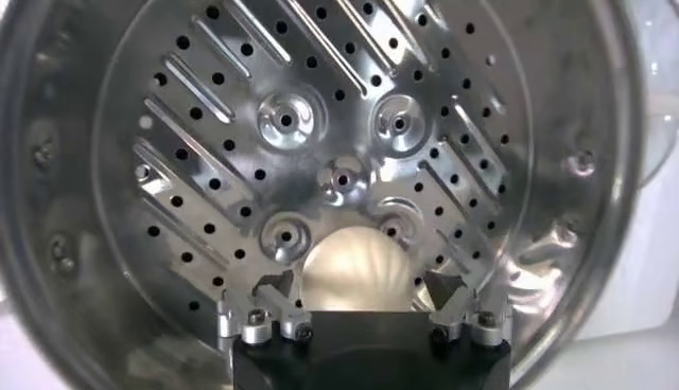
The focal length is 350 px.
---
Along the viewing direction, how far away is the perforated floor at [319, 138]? 231 mm
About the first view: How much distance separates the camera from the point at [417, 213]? 262 mm
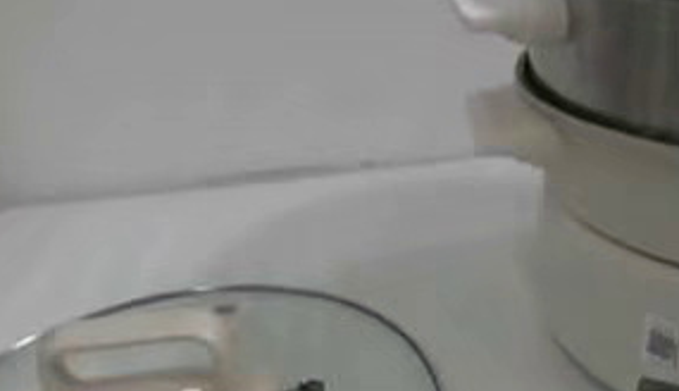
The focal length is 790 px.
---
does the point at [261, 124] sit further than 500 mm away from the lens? yes
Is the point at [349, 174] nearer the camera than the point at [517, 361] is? no
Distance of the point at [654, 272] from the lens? 324 mm
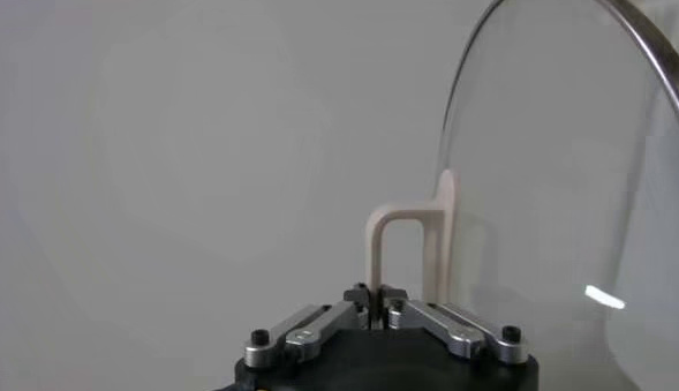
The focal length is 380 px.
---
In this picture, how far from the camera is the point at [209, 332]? 631 mm
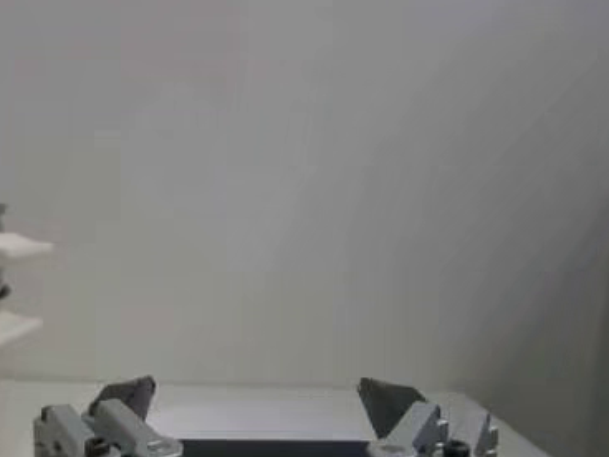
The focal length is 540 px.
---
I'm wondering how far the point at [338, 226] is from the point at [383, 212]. 59 mm
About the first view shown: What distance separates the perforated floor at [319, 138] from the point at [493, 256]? 172 mm
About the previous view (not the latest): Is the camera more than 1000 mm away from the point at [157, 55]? no
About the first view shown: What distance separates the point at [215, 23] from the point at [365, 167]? 128 mm
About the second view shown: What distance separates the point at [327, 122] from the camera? 688 mm
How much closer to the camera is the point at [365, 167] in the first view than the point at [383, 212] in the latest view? 468 mm
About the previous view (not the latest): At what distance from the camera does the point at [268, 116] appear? 532 mm
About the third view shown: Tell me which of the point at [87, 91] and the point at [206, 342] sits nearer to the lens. the point at [87, 91]
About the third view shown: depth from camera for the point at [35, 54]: 546 mm
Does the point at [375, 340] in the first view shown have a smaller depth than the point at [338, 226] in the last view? yes
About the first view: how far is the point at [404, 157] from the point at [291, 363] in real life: 164 mm
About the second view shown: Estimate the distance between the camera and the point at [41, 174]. 707 mm
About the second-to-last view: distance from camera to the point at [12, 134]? 580 mm
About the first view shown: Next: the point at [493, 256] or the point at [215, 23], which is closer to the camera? the point at [215, 23]
